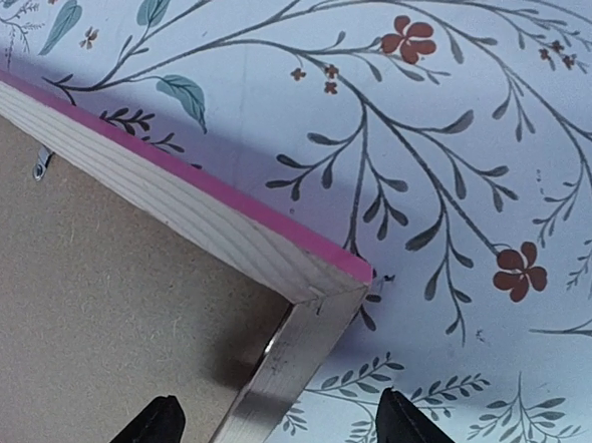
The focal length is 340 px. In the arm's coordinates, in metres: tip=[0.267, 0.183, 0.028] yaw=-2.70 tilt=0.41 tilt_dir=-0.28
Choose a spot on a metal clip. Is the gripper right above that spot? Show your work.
Metal clip: pixel (46, 154)
Going straight down, the gripper lands at: (284, 401)
Error right in the image ≈ -0.106 m
Error up in the image ≈ 0.084 m
Image right, in the arm's axes = (cos(yaw), sin(yaw)) = (cos(-2.70), sin(-2.70)) = (-0.904, -0.427)
Image up, in the arm's axes = (-sin(yaw), cos(yaw)) = (0.427, -0.904)
Move = error right × image right + error up × image up = -0.106 × (-0.904, -0.427) + 0.084 × (0.427, -0.904) = (0.132, -0.031) m
New position = tip + move = (0.267, 0.183) + (0.132, -0.031) = (0.399, 0.152) m
Length of the move = √(0.132² + (-0.031)²) = 0.136 m
Lined up (within 0.02 m)? 0.136 ≥ 0.02, so no
